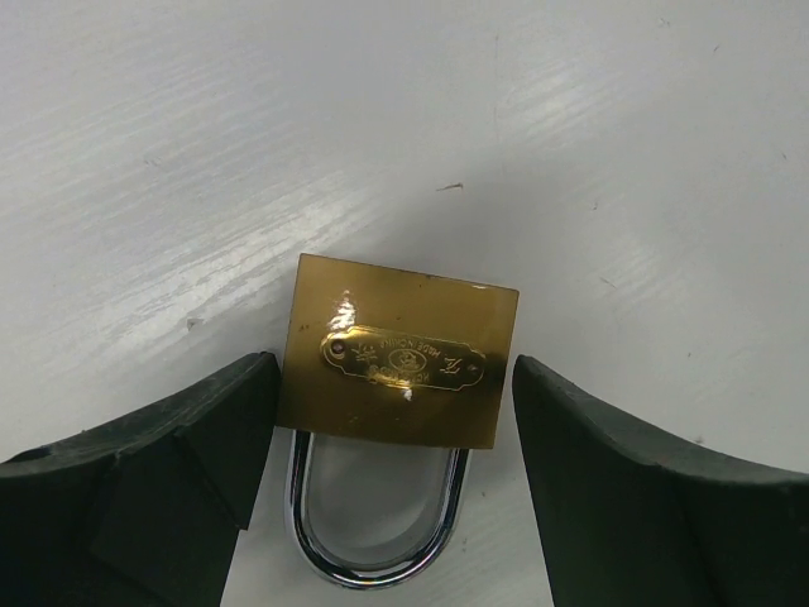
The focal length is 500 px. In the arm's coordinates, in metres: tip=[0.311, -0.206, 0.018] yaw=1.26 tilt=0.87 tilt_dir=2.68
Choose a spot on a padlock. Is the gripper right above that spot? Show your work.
Padlock: pixel (397, 354)
Spot straight below the gripper: (394, 362)
Error right in the image ≈ 0.000 m
Error up in the image ≈ 0.003 m
Image right, in the arm's axes = (cos(yaw), sin(yaw)) = (cos(1.26), sin(1.26)) = (0.306, 0.952)
Image up, in the arm's axes = (-sin(yaw), cos(yaw)) = (-0.952, 0.306)
Move = error right × image right + error up × image up = 0.000 × (0.306, 0.952) + 0.003 × (-0.952, 0.306) = (-0.003, 0.001) m
Target = tip + move = (0.311, -0.206) + (-0.003, 0.001) = (0.308, -0.205) m
Length of the move = √((-0.003)² + 0.001²) = 0.003 m
Lined up (within 0.02 m)? 0.003 < 0.02, so yes
